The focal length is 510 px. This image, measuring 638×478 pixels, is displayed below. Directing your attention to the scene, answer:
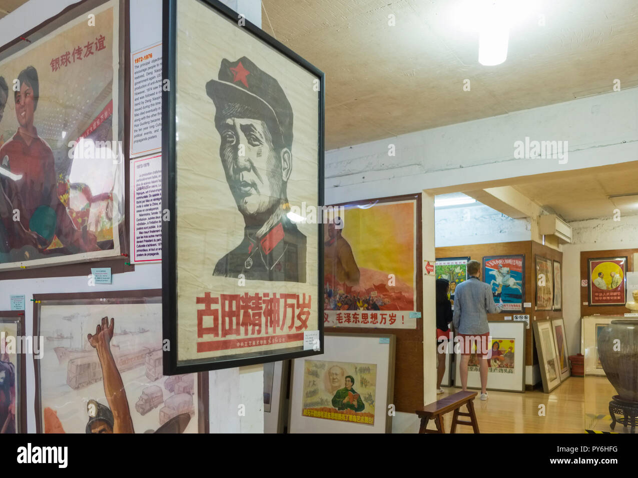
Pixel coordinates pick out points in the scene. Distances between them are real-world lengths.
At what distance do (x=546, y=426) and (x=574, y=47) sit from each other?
398 centimetres

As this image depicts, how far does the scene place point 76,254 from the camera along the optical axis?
195cm

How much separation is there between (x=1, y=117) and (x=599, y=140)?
419cm

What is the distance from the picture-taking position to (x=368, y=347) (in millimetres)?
5072

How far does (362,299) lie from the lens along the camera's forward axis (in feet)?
17.4

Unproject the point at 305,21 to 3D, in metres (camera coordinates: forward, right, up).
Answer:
(3.10, -0.08, 1.33)

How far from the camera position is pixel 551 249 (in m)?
9.39

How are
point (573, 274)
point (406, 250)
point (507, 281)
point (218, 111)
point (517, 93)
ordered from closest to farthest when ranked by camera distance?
1. point (218, 111)
2. point (517, 93)
3. point (406, 250)
4. point (507, 281)
5. point (573, 274)

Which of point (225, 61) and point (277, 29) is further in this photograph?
point (277, 29)

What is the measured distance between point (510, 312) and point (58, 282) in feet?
24.7

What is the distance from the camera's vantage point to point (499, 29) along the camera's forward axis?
2.88 metres

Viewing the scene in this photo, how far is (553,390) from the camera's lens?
25.9ft

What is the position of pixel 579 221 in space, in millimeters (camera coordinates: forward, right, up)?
(10347, 5292, 360)

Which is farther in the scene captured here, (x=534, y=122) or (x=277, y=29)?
(x=534, y=122)

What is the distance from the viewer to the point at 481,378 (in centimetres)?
686

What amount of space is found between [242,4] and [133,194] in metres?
0.83

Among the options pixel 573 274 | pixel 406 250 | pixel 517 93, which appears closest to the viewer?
pixel 517 93

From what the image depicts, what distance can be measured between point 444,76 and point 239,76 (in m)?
2.57

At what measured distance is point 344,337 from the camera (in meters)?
5.22

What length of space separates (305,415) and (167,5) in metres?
4.39

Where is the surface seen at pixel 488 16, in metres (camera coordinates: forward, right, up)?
(2.89, 0.96, 1.26)

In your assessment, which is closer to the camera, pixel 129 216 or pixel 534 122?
pixel 129 216

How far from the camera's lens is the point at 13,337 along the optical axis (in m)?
2.20
